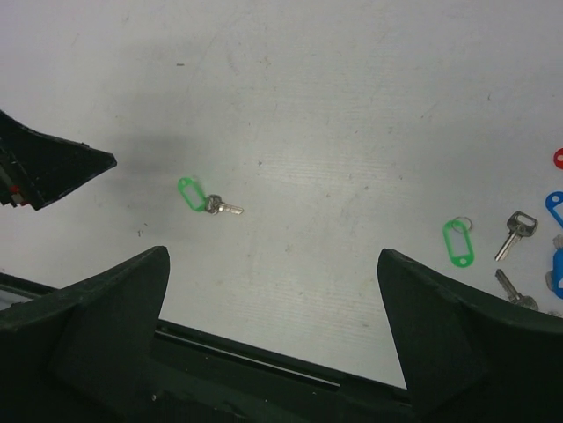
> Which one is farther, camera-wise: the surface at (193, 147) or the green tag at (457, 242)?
The surface at (193, 147)
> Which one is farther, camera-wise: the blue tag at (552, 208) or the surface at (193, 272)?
The surface at (193, 272)
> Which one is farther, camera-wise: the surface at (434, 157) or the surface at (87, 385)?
The surface at (434, 157)
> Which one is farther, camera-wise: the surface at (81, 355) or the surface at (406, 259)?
The surface at (406, 259)
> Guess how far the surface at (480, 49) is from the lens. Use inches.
~13.8in
